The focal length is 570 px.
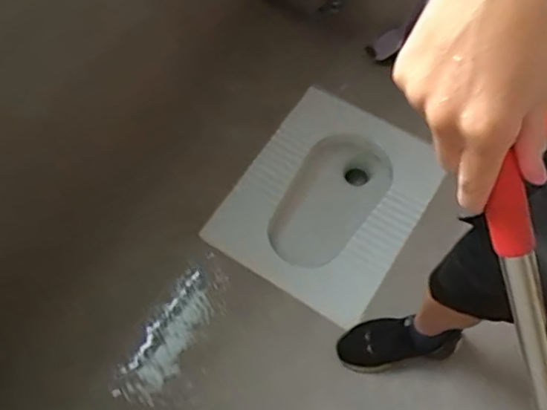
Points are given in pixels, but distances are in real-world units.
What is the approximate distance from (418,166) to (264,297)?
1.797 feet

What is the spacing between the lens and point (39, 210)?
1.66 metres

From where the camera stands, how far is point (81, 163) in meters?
1.66

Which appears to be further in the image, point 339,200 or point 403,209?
point 339,200

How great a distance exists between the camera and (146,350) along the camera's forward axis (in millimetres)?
1323

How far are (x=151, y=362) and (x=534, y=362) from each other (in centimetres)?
105.0

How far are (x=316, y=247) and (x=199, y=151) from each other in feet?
1.67

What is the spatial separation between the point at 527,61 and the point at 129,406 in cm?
121.5

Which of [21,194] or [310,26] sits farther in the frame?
[310,26]

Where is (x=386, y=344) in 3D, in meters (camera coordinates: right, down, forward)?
(0.256, 0.314, 1.293)

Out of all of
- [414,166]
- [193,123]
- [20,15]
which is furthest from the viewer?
[193,123]

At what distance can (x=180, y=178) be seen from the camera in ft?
6.11

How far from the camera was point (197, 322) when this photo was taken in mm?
1344

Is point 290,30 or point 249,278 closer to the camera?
point 249,278

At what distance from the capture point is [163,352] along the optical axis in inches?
52.29

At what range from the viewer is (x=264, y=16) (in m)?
1.75

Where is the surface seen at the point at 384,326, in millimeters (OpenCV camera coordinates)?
(250, 274, 1291)

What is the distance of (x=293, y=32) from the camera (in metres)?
1.85

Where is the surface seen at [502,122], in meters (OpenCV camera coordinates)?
(0.119, -0.043, 0.298)

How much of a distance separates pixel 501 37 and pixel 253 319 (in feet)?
3.80

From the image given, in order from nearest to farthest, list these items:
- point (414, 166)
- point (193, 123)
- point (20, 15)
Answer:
1. point (20, 15)
2. point (414, 166)
3. point (193, 123)

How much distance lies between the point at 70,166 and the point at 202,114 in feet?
1.41

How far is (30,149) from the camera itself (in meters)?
1.60
